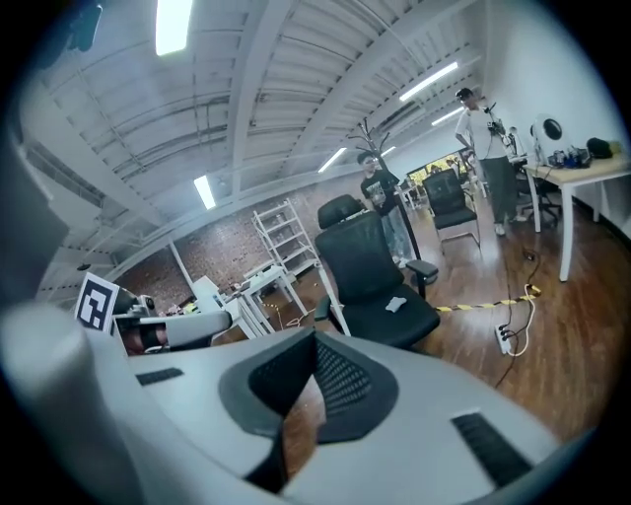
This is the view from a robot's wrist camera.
The broom handle at pixel <336, 309> appears at a camera distance of 0.60 metres.
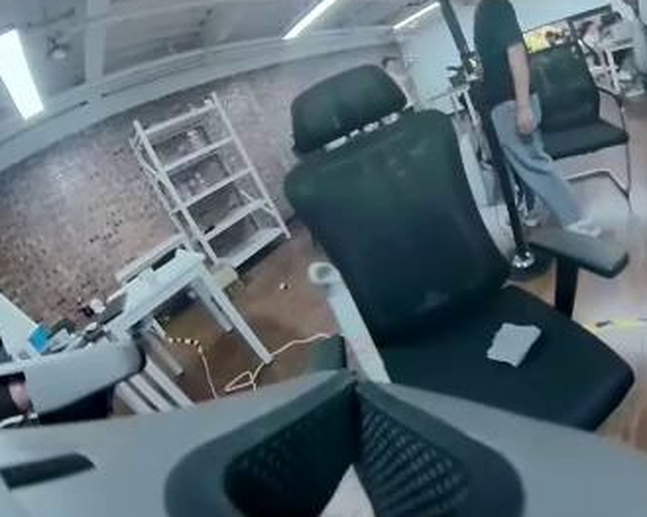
The chair at pixel <419, 252> appears at a camera distance of 0.77 metres.
